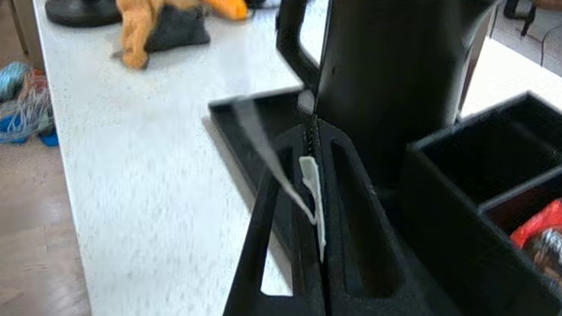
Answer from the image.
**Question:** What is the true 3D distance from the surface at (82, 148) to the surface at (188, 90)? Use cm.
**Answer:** 16.2 centimeters

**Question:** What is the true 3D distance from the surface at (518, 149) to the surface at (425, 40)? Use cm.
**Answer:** 11.8 centimeters

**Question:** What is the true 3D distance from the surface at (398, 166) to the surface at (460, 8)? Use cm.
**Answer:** 15.2 centimeters

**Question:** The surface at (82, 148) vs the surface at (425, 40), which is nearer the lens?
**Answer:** the surface at (425, 40)

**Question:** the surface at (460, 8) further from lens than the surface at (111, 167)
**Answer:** nope

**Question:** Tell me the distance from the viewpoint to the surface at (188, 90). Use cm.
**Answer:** 65.1 centimeters

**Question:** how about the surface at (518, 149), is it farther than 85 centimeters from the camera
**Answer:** nope

